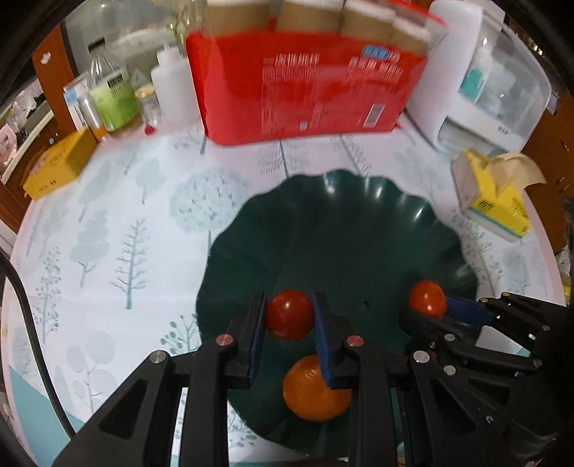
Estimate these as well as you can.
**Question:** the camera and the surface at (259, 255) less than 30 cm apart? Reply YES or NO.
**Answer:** YES

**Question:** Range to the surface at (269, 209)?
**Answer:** Approximately 18.1 cm

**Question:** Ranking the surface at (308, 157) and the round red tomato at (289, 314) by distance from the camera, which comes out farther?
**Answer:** The surface at (308, 157)

